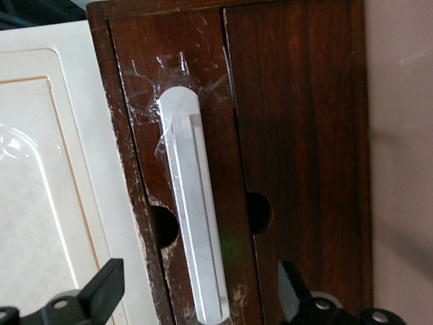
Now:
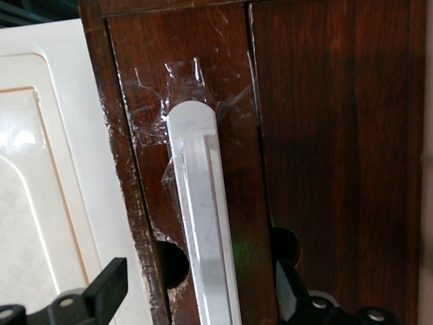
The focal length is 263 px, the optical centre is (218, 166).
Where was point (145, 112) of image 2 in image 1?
[141, 96]
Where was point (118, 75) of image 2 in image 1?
[118, 66]
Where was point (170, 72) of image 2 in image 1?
[160, 63]
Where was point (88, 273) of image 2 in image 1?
[93, 236]
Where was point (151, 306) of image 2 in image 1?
[147, 262]
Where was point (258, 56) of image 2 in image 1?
[231, 50]
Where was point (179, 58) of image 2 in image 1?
[168, 52]
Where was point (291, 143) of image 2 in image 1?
[261, 121]
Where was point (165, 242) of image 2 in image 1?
[158, 206]
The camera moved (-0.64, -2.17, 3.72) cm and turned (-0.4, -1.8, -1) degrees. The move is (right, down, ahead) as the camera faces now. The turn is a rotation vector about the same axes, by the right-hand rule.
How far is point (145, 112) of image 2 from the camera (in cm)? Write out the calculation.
Same point in image 1: (141, 96)
Lens distortion: small
Corrected for the turn = (141, 96) rotated by (0.4, 1.8, 1) degrees = (151, 93)
Shift in y = 93 - 112 = -19 px
Pixels from centre = 93 - 166 = -73 px
Depth = (focal length * move down - pixels from centre * move ahead) / shift = (263 * (-2.17) - (-73) * 3.72) / (-19) = (-570.71 - (-271.56)) / (-19) = -299.15 / (-19) = 15.7 cm
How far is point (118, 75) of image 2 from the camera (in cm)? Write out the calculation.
Same point in image 1: (118, 66)
Lens distortion: small
Corrected for the turn = (118, 66) rotated by (0.4, 1.8, 1) degrees = (129, 63)
Shift in y = 63 - 75 = -12 px
Pixels from centre = 63 - 166 = -103 px
Depth = (focal length * move down - pixels from centre * move ahead) / shift = (263 * (-2.17) - (-103) * 3.72) / (-12) = (-570.71 - (-383.16)) / (-12) = -187.55 / (-12) = 15.6 cm
